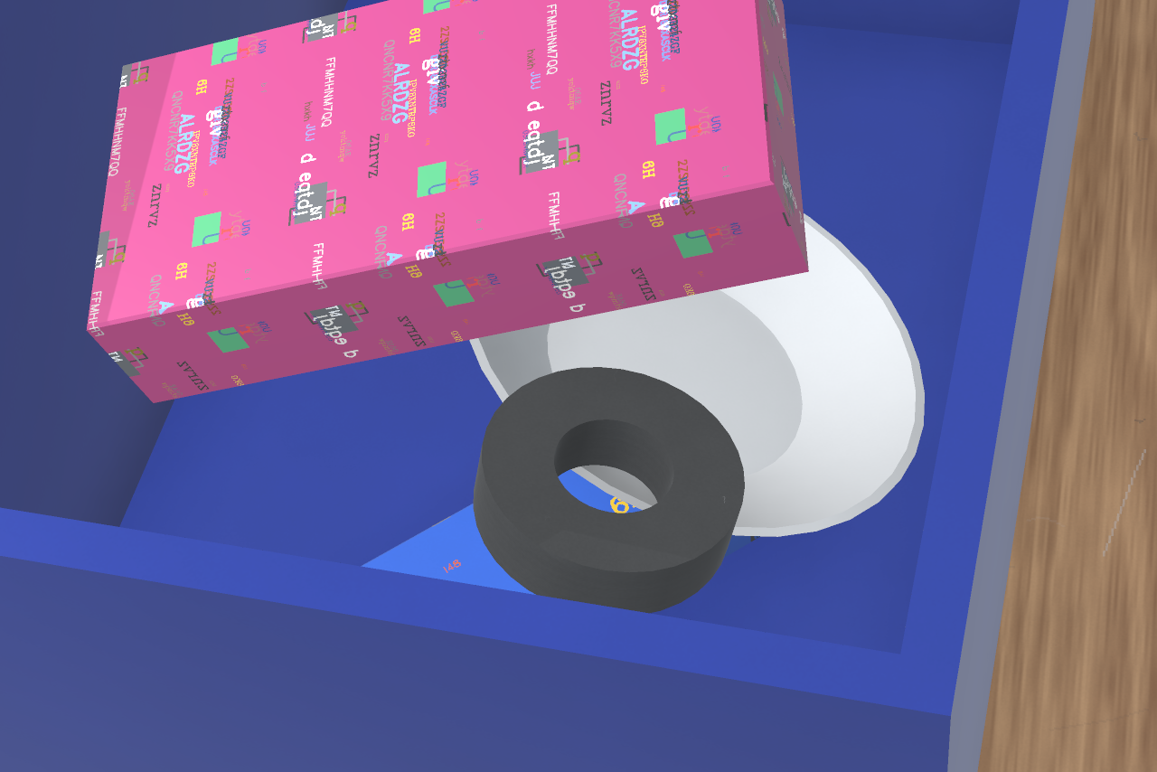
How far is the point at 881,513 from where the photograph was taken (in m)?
0.669

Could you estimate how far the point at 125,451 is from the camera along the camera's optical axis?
0.697m

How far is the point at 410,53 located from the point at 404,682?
0.175 metres

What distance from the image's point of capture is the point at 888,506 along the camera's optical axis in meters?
0.670

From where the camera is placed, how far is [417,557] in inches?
25.10

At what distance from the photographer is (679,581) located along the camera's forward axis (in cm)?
53.9

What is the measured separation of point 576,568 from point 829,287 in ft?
0.584

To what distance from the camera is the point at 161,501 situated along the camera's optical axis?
0.704m

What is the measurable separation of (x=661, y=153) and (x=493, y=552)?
0.121 m

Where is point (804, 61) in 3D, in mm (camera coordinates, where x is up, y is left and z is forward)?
(122, -85, 789)

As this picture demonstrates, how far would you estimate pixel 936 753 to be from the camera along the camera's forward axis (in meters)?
0.402

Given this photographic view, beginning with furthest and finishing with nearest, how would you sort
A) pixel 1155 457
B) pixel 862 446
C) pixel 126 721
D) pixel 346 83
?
pixel 1155 457, pixel 862 446, pixel 346 83, pixel 126 721

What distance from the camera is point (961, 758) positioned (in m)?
0.471

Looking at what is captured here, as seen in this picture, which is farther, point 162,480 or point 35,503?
point 162,480

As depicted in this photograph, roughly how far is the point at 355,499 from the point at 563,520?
6.87 inches

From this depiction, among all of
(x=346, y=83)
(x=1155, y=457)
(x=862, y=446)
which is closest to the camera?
(x=346, y=83)

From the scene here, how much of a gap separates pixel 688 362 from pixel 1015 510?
0.109 m

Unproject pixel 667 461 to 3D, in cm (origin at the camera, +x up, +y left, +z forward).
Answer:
(-2.0, -2.4, 55.8)

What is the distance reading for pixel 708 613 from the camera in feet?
2.149

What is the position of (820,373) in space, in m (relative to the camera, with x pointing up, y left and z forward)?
(0.004, -0.075, 0.654)

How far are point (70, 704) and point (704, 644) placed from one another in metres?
0.170

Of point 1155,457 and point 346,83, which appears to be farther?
point 1155,457

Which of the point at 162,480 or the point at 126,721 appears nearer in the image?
the point at 126,721
